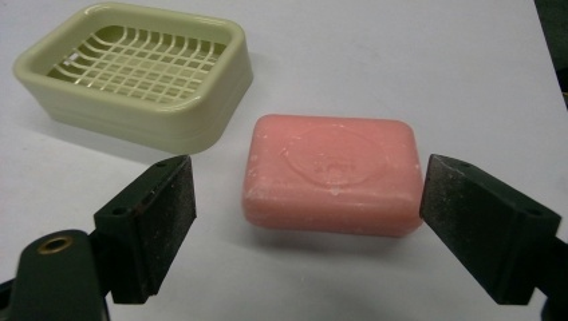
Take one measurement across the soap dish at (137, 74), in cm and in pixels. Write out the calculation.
Physical size ≈ 12.7 cm
Edges: (39, 42), (240, 97)
Size in the image = √((240 - 39)² + (97 - 42)²) = 208 px
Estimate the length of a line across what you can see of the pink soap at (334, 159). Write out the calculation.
Physical size ≈ 5.2 cm
Edges: (331, 230), (336, 118)
Size in the image = √((336 - 331)² + (230 - 118)²) = 112 px
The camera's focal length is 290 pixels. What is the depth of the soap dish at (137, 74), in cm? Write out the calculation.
Depth = focal length × physical size / size in the image = 290 × 12.7 / 208 = 17.7 cm
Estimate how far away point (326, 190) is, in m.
0.118
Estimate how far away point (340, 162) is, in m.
0.125
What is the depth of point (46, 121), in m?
0.184
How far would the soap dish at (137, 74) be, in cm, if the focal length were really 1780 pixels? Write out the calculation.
Depth = focal length × physical size / size in the image = 1780 × 12.7 / 208 = 108.7 cm
